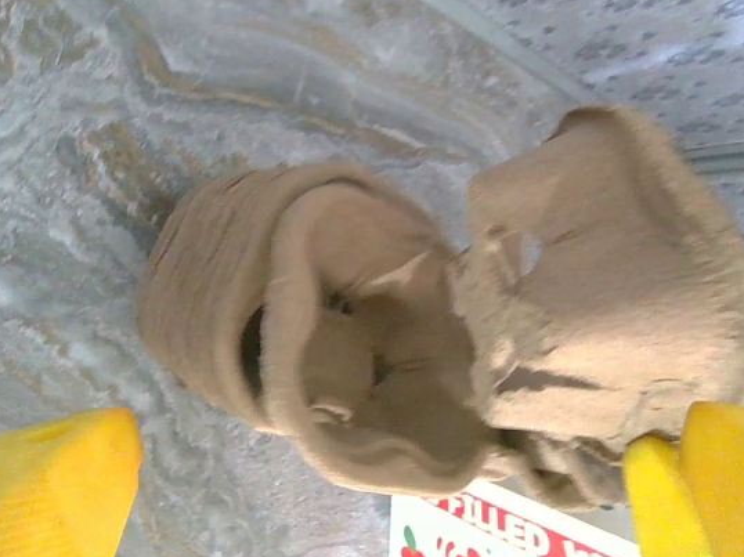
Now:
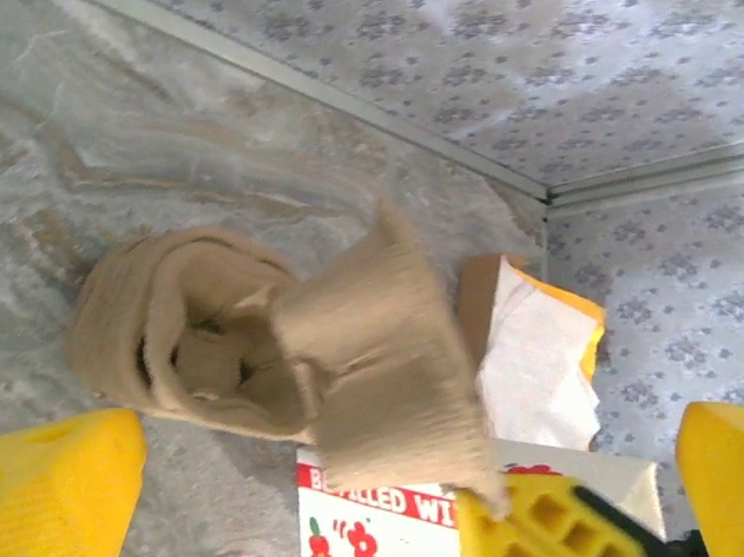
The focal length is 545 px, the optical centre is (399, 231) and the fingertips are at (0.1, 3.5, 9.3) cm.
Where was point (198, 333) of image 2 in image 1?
[322, 313]
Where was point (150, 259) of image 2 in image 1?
[265, 204]
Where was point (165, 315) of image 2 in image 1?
[291, 293]
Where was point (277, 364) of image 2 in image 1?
[426, 365]
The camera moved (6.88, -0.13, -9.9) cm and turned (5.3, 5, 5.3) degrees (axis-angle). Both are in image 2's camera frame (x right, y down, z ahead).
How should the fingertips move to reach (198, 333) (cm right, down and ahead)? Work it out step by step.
In image 1: (322, 313)
Lens distortion: small
Without the rotation = (322, 313) rotated by (-5.3, -5, -5.3) degrees = (281, 376)
Parallax in x = 281 − 198 = 83 px
Pixels from centre = 281 − 399 = -118 px
Depth = (focal length × move right − pixels from centre × move ahead) / parallax = (545 × 6.88 − (-118) × (-9.9)) / 83 = (3749.6 − 1168.2) / 83 = 2581.4 / 83 = 31.1 cm
Right of the camera ≈ -11.6 cm
Down from the camera ≈ 5.9 cm
From the fingertips = (right, down, depth) − fingertips = (-11.6, 5.9, 31.1) − (0.1, 3.5, 9.3) = (-11.7, 2.4, 21.8) cm
Between the fingers? no
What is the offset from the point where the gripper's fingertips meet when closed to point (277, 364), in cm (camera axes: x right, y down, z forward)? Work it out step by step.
In image 1: (426, 365)
Lens distortion: small
Without the rotation = (426, 365) rotated by (-5.3, -5, -5.3) degrees = (393, 419)
Parallax in x = 393 − 277 = 116 px
Pixels from centre = 393 − 399 = -6 px
Depth = (focal length × move right − pixels from centre × move ahead) / parallax = (545 × 6.88 − (-6) × (-9.9)) / 116 = (3749.6 − 59.4) / 116 = 3690.2 / 116 = 31.8 cm
Right of the camera = (x − centre x) × depth / focal length = (277 − 399) × 31.8 / 545 = -7.1 cm
Down from the camera = (y − centre y) × depth / focal length = (364 − 231) × 31.8 / 545 = 7.8 cm
From the fingertips = (right, down, depth) − fingertips = (-7.1, 7.8, 31.8) − (0.1, 3.5, 9.3) = (-7.2, 4.3, 22.5) cm
Between the fingers? no
